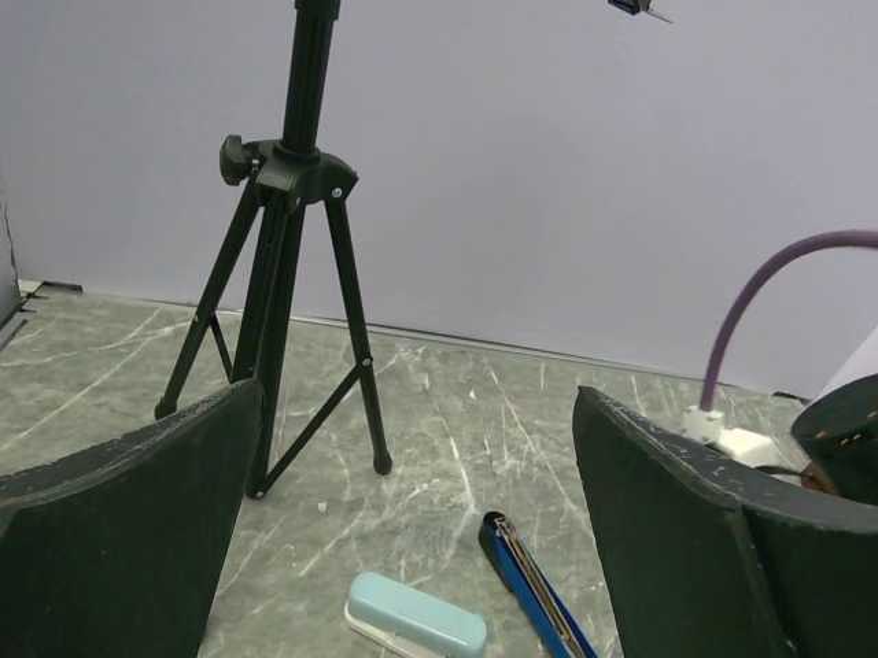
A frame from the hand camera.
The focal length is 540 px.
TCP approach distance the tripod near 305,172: 17.3 cm
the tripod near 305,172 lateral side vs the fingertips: left
